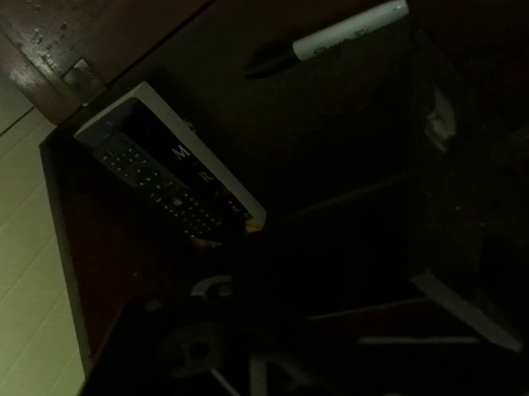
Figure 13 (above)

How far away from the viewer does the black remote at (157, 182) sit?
Roughly 41.4 centimeters.
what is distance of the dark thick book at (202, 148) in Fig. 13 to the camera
Roughly 42.3 centimeters.
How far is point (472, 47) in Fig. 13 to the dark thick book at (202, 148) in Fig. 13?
Roughly 26.2 centimeters.
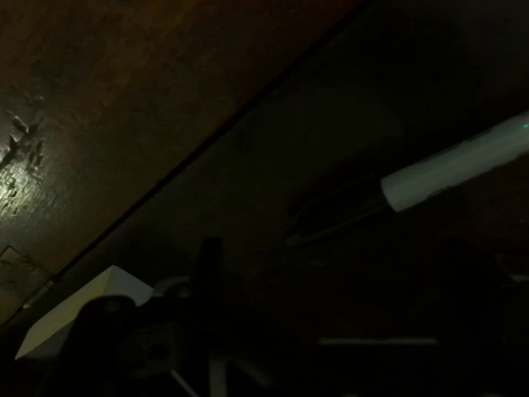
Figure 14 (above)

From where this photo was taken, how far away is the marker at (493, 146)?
Roughly 15.0 centimeters.
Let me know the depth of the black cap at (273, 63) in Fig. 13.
Roughly 32.7 centimeters.
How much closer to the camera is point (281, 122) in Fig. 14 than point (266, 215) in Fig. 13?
30.2 centimeters.
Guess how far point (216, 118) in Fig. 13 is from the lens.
Roughly 40.7 centimeters.
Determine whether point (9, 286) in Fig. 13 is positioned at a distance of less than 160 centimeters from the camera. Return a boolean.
True
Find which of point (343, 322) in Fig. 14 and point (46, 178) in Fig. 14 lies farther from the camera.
Point (343, 322) in Fig. 14.
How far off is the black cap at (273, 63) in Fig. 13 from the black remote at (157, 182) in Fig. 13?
Roughly 17.0 centimeters.
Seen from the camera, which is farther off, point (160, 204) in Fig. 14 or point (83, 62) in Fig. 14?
Point (160, 204) in Fig. 14.
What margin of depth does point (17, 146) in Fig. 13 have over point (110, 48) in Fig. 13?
Roughly 50.4 centimeters.
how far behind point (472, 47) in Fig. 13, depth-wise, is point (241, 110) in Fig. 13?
Roughly 9.7 centimeters.
